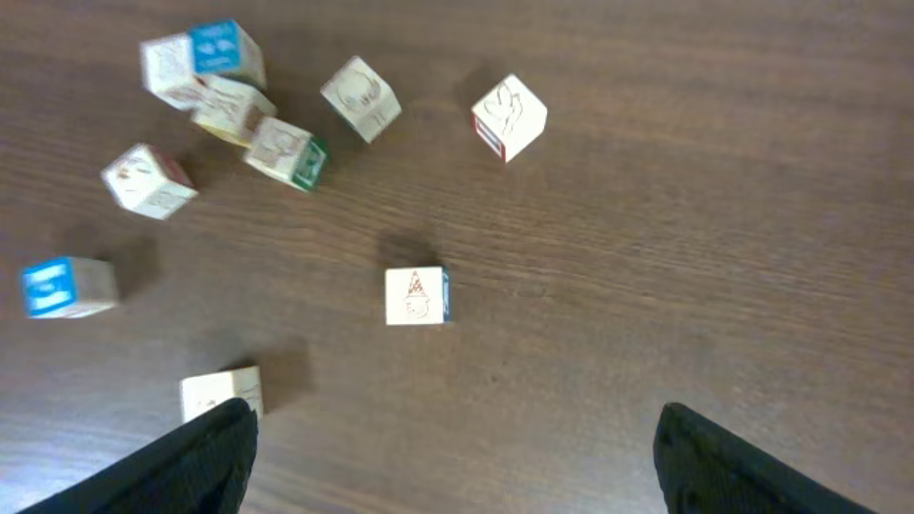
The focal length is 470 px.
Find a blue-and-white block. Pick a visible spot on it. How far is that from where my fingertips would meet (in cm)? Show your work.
Where the fingertips would meet: pixel (451, 425), depth ≈ 9.5 cm
Blue-and-white block: pixel (226, 50), depth ≈ 27.5 cm
Ahead = object depth − fingertip depth = 27.5 − 9.5 = 18.0 cm
Right of the fingertips ≈ -13.5 cm
Down from the fingertips ≈ -15.7 cm
Distance = √(ahead² + right² + down²) = √(18.0² + (-13.5)² + (-15.7)²) = 27.4 cm
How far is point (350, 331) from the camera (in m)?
0.276
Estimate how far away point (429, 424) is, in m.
0.263
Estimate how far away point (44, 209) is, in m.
0.308
